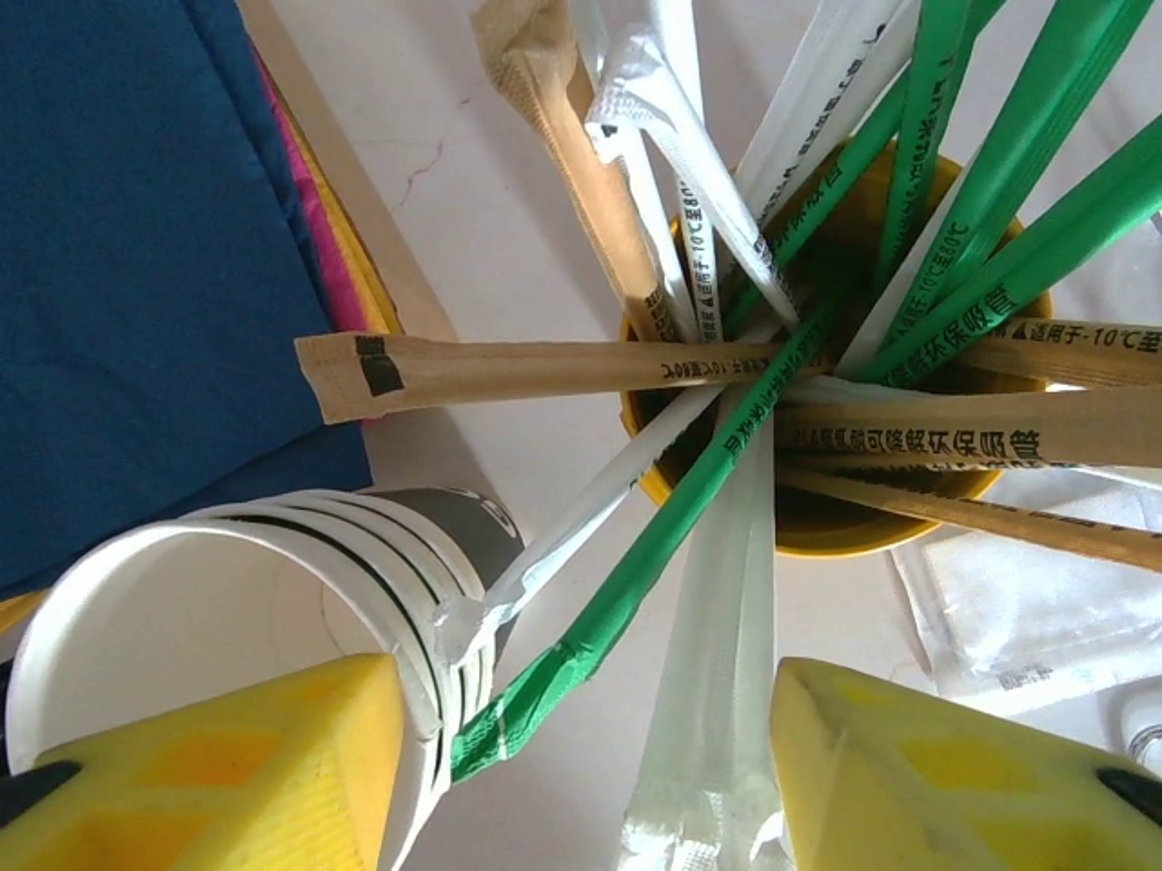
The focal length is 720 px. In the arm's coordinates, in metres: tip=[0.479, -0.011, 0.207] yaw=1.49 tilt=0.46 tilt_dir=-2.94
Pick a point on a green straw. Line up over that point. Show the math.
Green straw: at (1119, 195)
Spot straight below the gripper: (595, 669)
Error right in the image ~ 0.085 m
Error up in the image ~ 0.073 m
Image right, in the arm's axes = (cos(yaw), sin(yaw)) = (cos(1.49), sin(1.49)) = (0.081, 0.997)
Image up, in the arm's axes = (-sin(yaw), cos(yaw)) = (-0.997, 0.081)
Move = error right * image right + error up * image up = 0.085 * (0.081, 0.997) + 0.073 * (-0.997, 0.081) = (-0.066, 0.091) m
Target = tip + move = (0.479, -0.011) + (-0.066, 0.091) = (0.413, 0.080) m
Distance to move = sqrt((-0.066)**2 + 0.091**2) = 0.112 m
Already lined up (within 0.02 m)? 0.112 >= 0.02, so no
